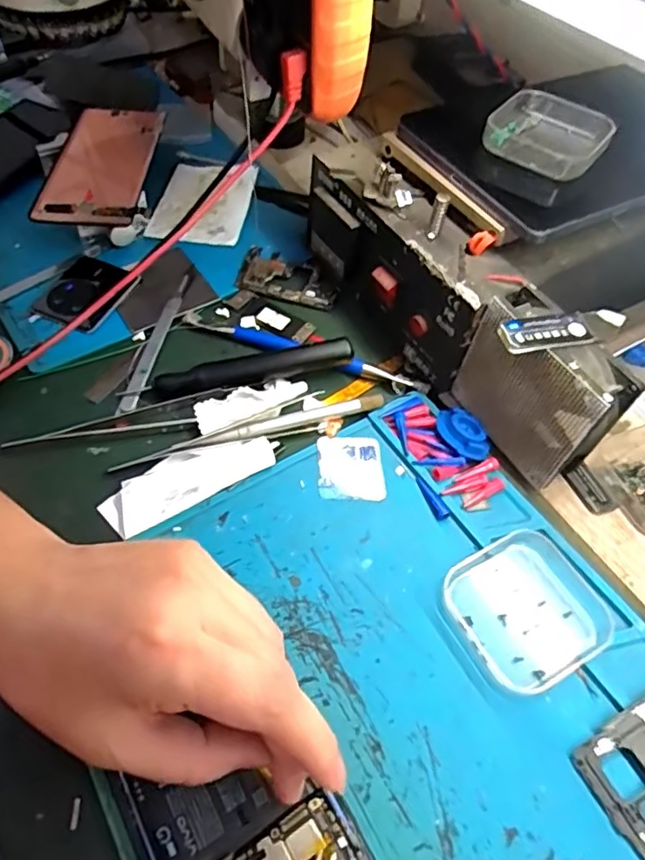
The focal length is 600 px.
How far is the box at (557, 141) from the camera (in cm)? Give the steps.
Endpoints: (492, 112), (600, 156)
Physical span ≈ 7.0 cm
Span in pixels = √((600 − 492)² + (156 − 112)²) = 117 px
Distance from the camera = focal length × physical span / span in pixels = 600 × 7.0 / 117 = 35.9 cm
